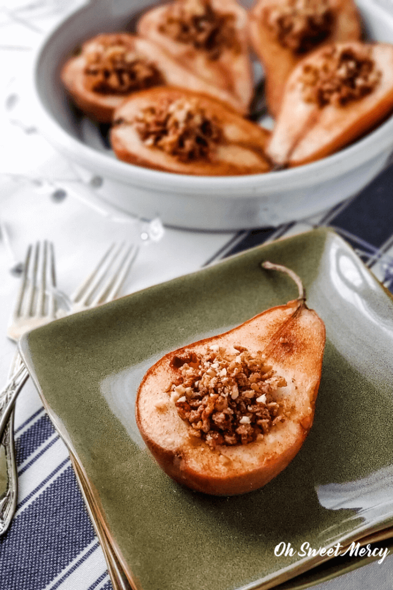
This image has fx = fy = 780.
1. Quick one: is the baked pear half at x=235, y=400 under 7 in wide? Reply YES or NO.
YES
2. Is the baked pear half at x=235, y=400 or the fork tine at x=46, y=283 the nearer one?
baked pear half
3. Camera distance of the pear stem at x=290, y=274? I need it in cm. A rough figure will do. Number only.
33
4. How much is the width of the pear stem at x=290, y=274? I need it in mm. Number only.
3
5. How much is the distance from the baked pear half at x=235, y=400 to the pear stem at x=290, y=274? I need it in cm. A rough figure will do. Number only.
7
